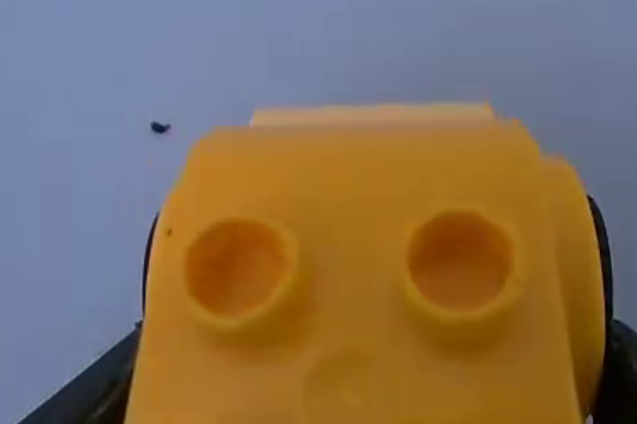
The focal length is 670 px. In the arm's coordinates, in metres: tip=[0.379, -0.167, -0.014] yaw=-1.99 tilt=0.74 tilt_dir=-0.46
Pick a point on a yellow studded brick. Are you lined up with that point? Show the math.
Yellow studded brick: at (351, 384)
Spot straight below the gripper: (382, 363)
Gap right in the image ≈ -0.004 m
Gap up in the image ≈ 0.001 m
Image right, in the arm's axes = (cos(yaw), sin(yaw)) = (cos(-1.99), sin(-1.99)) = (-0.407, -0.913)
Image up, in the arm's axes = (-sin(yaw), cos(yaw)) = (0.913, -0.407)
Move = gap right × image right + gap up × image up = -0.004 × (-0.407, -0.913) + 0.001 × (0.913, -0.407) = (0.003, 0.003) m
Target = tip + move = (0.379, -0.167) + (0.003, 0.003) = (0.382, -0.164) m
Length of the move = √(0.003² + 0.003²) = 0.004 m
Lined up (within 0.02 m)? 0.004 < 0.02, so yes
